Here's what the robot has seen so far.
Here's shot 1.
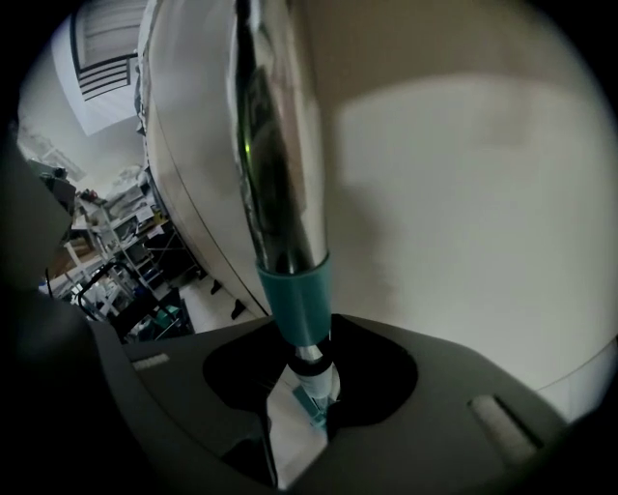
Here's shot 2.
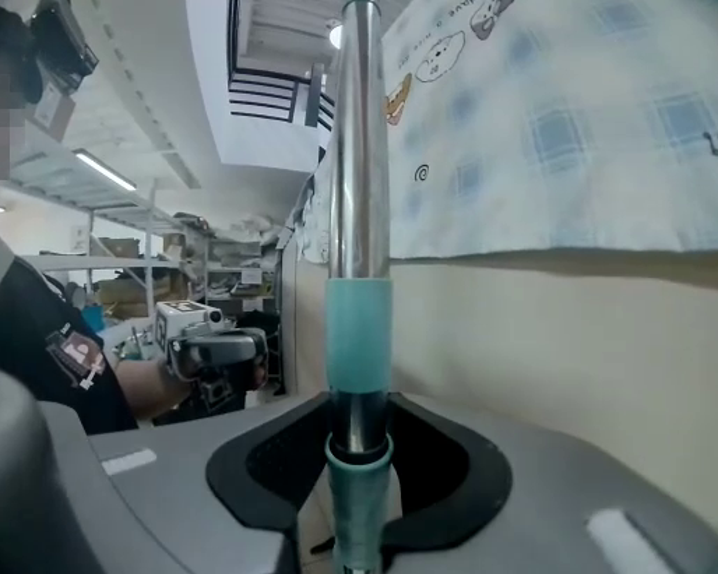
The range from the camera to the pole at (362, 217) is 7.8 cm.
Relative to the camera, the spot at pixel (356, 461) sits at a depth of 7.6 cm.
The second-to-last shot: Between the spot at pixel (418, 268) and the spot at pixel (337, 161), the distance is 9.7 cm.
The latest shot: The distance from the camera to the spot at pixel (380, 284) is 7.8 cm.
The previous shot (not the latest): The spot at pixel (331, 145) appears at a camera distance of 8.2 cm.
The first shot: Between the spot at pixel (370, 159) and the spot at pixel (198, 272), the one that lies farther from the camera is the spot at pixel (198, 272).
